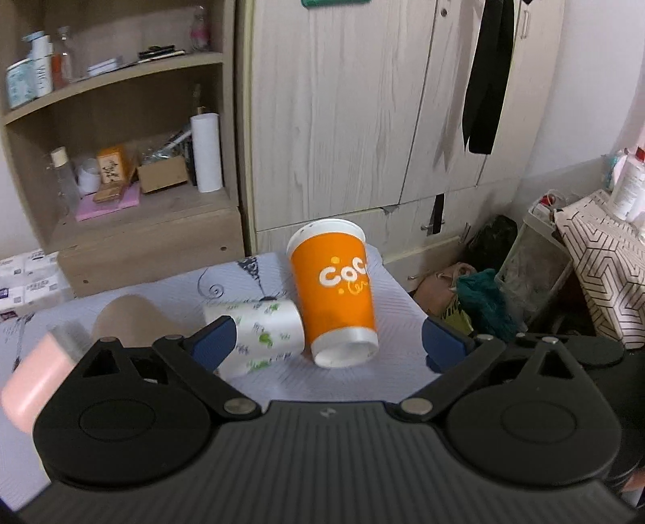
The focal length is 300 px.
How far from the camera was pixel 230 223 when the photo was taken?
624 mm

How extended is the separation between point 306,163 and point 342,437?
0.573 m

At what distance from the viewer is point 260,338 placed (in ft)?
0.763

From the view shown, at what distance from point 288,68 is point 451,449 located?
0.535m

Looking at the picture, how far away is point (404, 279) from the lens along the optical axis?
1.037 meters

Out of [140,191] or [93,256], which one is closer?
[93,256]

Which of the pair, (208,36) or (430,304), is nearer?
(208,36)

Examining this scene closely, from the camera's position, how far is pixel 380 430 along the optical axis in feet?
0.170

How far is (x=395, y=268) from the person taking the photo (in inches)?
38.19

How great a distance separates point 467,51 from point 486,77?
12.4cm

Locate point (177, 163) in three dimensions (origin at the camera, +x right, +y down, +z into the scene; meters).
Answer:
(-0.347, -0.199, 0.622)

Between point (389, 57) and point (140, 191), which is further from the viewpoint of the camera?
point (140, 191)

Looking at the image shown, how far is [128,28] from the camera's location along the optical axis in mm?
460

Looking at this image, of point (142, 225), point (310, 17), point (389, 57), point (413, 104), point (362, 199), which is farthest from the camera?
point (362, 199)

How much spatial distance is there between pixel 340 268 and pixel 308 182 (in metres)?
0.370

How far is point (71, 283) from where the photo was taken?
0.505 m

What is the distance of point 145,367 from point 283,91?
19.64 inches

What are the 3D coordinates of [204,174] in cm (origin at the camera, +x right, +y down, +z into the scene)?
(-27.1, -16.6, 62.2)

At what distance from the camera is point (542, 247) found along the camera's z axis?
2.546ft

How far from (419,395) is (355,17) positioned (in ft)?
1.884

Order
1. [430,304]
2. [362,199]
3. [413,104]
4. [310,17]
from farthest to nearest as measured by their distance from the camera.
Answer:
[430,304]
[362,199]
[413,104]
[310,17]

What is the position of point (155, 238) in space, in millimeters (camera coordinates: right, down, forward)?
(-358, -23, 559)

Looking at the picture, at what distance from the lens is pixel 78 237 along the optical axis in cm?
49.4
